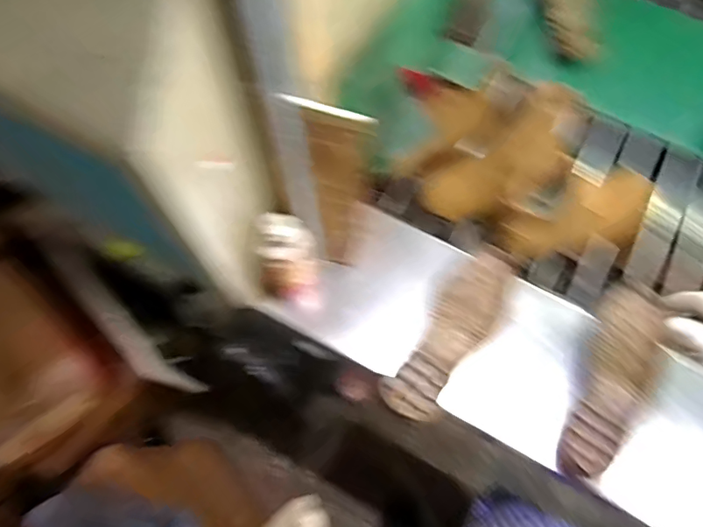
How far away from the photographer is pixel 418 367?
713 millimetres

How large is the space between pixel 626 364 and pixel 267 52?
0.648 metres

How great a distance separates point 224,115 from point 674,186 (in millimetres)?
895

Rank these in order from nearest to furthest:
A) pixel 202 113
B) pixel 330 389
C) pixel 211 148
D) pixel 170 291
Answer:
pixel 202 113
pixel 211 148
pixel 170 291
pixel 330 389

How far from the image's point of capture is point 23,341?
1131mm

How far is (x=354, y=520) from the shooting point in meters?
1.276

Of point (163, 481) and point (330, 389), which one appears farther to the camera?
point (330, 389)

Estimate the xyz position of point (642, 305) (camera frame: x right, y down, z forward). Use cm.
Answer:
(44.5, 6.5, 74.9)

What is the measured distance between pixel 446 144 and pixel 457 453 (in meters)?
0.867

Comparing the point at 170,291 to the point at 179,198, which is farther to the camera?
the point at 170,291

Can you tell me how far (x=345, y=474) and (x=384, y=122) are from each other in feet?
3.416

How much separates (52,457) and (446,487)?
0.935m

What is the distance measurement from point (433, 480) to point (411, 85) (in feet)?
3.314

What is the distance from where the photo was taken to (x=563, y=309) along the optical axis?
760 millimetres

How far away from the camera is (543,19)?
985 mm

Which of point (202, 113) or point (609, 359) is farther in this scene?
point (609, 359)

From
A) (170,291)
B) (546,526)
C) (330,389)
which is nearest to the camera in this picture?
(546,526)

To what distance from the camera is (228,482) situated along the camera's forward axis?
122.1cm

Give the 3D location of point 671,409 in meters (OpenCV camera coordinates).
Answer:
(0.485, 0.221, 0.740)

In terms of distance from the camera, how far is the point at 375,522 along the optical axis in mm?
1287

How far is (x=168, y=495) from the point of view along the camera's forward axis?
110.3cm

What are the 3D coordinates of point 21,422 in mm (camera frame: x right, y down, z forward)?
(-677, 326, 1067)

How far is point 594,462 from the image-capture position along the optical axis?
2.135 feet
